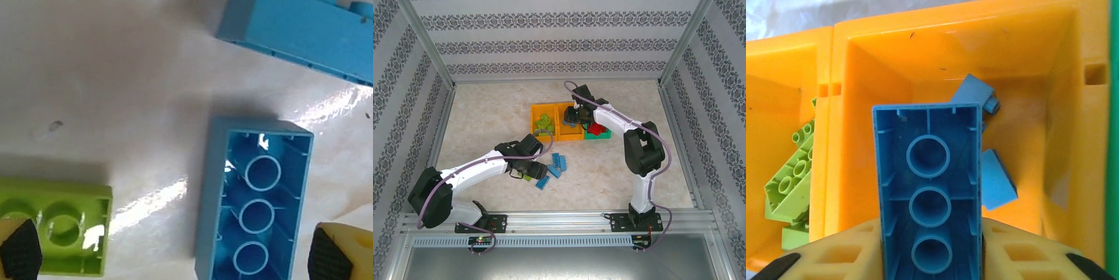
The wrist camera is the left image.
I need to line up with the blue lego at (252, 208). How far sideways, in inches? Right: 1.2 in
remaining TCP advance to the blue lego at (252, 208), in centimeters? ~4.7 cm
